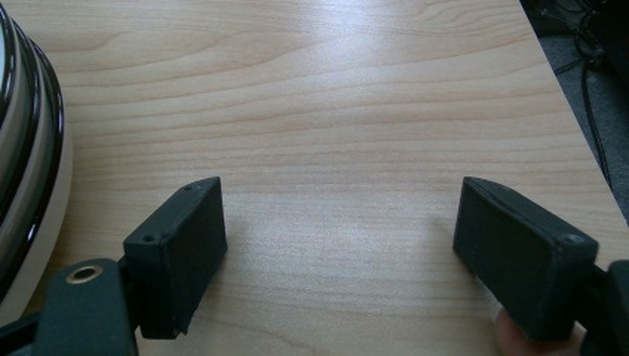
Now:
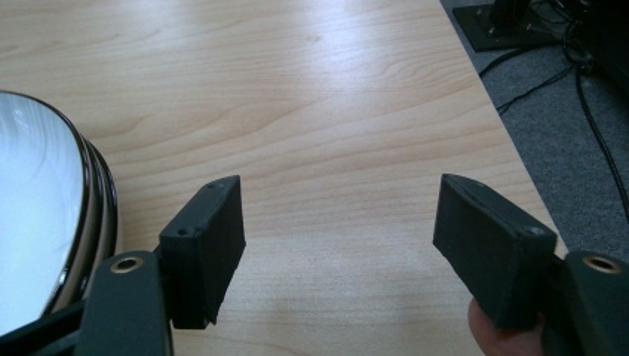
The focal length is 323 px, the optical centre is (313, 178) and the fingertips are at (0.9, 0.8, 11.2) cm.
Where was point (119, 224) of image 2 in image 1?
[64, 157]
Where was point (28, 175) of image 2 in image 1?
out of view
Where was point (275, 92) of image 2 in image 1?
[285, 22]
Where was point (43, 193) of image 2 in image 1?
out of view
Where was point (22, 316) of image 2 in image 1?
out of view
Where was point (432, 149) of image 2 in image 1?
[475, 108]
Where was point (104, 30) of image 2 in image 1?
out of view
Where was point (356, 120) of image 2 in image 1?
[383, 65]
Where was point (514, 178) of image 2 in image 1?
[573, 153]
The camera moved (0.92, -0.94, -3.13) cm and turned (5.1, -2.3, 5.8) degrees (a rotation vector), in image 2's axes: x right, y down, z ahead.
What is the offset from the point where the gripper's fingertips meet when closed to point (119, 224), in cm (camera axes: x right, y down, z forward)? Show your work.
Same point in image 1: (64, 157)
Lens distortion: small
Corrected for the turn = (64, 157) rotated by (-5.1, 2.3, -5.8) degrees = (84, 210)
Disparity in x = 84 - 119 = -35 px
Pixels from centre = 84 - 313 = -229 px
Depth = (focal length * move right - pixels from centre * move ahead) / disparity = (323 * 0.92 - (-229) * (-3.13)) / (-35) = (297.16 - 716.77) / (-35) = -419.61 / (-35) = 12.0 cm
Right of the camera = (x - centre x) * depth / focal length = (119 - 313) * 12.0 / 323 = -7.2 cm
Down from the camera = (y - centre y) * depth / focal length = (224 - 178) * 12.0 / 323 = 1.7 cm
Offset = (right, down, depth) - fingertips = (-7.2, 1.7, 12.0) - (0.9, 0.8, 11.2) = (-8.1, 0.9, 0.8) cm
Is that point where the fingertips would close? no
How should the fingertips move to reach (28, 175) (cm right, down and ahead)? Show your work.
Same point in image 1: out of view, so can't triangulate
Depth ≈ 14.2 cm
Right of the camera = (x - centre x) * depth / focal length = (28 - 313) * 14.2 / 323 = -12.5 cm
Down from the camera = (y - centre y) * depth / focal length = (175 - 178) * 14.2 / 323 = -0.1 cm
Offset = (right, down, depth) - fingertips = (-12.5, -0.1, 14.2) - (0.9, 0.8, 11.2) = (-13.4, -0.9, 3.0) cm
Is that point where the fingertips would close? no
